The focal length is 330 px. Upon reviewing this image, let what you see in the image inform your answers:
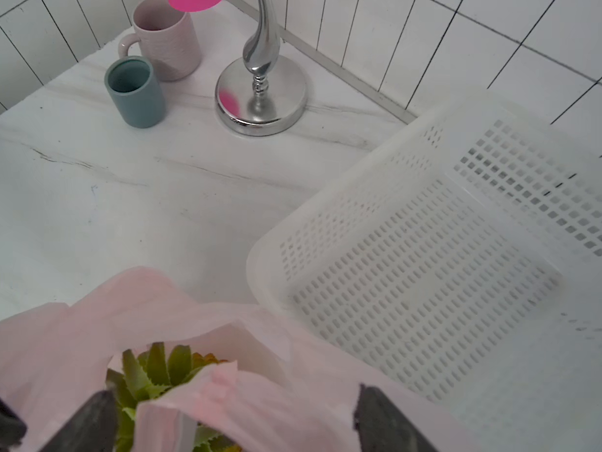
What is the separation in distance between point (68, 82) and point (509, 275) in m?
0.719

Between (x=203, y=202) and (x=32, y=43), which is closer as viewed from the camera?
(x=203, y=202)

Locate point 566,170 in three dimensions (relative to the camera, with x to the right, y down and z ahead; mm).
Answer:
(260, -53, 397)

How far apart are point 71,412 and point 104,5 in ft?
2.272

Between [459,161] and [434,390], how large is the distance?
0.844ft

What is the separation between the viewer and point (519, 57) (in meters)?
0.415

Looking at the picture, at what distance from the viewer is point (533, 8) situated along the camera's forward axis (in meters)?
0.381

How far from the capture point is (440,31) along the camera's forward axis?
1.476ft

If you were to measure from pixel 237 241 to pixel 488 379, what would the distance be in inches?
12.01

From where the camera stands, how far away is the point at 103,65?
1.758 ft

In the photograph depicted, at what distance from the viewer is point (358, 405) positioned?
105mm

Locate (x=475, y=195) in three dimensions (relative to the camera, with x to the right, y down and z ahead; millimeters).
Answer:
(213, -36, 473)

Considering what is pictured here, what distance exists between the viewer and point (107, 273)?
394mm

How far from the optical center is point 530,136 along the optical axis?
40.5 centimetres

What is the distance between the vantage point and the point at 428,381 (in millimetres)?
384

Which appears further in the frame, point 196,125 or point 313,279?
point 196,125

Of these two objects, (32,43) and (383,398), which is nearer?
(383,398)

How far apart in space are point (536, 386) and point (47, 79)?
2.710 ft

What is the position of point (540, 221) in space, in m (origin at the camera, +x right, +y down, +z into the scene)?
(0.261, -0.006, 0.436)

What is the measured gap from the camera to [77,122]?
483mm

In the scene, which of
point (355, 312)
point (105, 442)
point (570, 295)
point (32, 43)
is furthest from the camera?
point (32, 43)

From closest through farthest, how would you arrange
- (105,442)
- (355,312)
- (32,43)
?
(105,442) < (355,312) < (32,43)

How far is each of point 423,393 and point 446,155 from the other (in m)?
0.268
